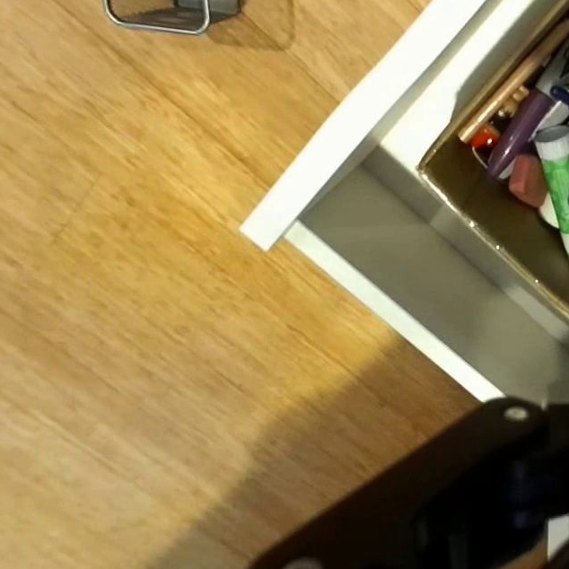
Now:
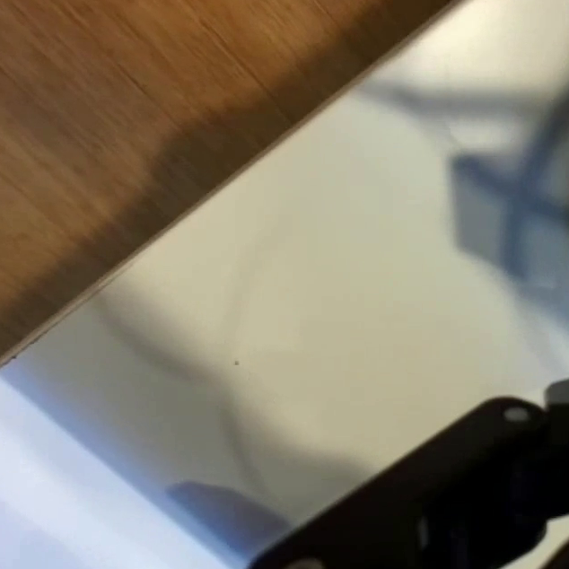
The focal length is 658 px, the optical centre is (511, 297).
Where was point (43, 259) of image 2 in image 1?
[162, 542]
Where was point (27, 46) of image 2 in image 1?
[135, 366]
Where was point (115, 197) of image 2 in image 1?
[223, 482]
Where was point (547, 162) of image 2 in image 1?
out of view
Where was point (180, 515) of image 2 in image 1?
out of view
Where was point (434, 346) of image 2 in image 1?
out of view
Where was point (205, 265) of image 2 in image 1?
out of view
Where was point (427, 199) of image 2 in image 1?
out of view
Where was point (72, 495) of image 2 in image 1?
out of view
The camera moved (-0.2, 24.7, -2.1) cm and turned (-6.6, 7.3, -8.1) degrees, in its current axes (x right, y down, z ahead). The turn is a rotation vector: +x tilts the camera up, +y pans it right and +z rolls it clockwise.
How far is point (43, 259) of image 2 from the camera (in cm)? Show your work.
Match in image 1: (162, 542)
Lens distortion: small
With the camera's turn undone = (162, 542) rotated by (6.6, -7.3, 8.1) degrees = (32, 416)
Disparity in y = 416 − 259 = 157 px
Pixels from centre = 416 − 297 = 119 px
Depth = (focal length × move down − pixels from centre × move ahead) / disparity = (658 × 24.7 − 119 × (-2.1)) / 157 = (16252.6 − (-249.9)) / 157 = 16502.5 / 157 = 105.1 cm
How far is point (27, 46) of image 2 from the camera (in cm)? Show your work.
Match in image 1: (135, 366)
Lens distortion: small
With the camera's turn undone = (135, 366) rotated by (6.6, -7.3, 8.1) degrees = (14, 228)
Disparity in y = 228 − 46 = 182 px
Pixels from centre = 228 − 297 = -69 px
Depth = (focal length × move down − pixels from centre × move ahead) / disparity = (658 × 24.7 − (-69) × (-2.1)) / 182 = (16252.6 − 144.9) / 182 = 16107.7 / 182 = 88.5 cm
